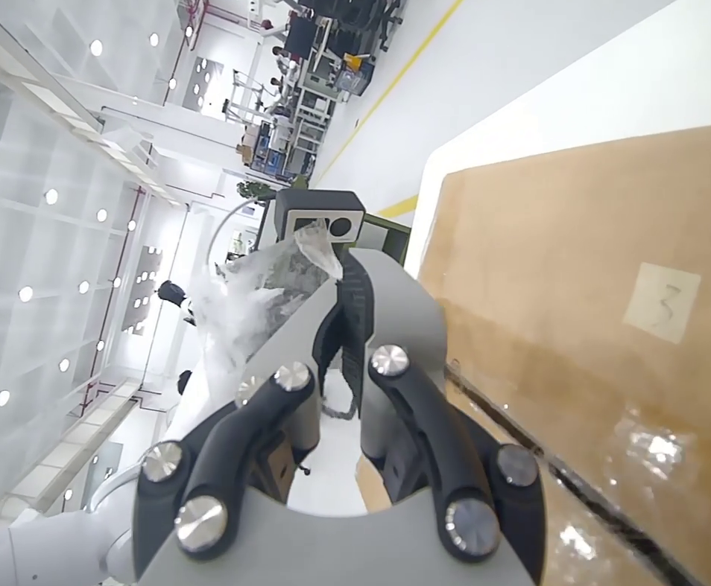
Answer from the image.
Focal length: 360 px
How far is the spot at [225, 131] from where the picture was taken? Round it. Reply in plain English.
It's about 5.3 m away.
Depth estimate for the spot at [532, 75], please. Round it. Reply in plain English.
1.4 m or so.
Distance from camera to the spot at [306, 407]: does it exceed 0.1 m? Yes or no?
No
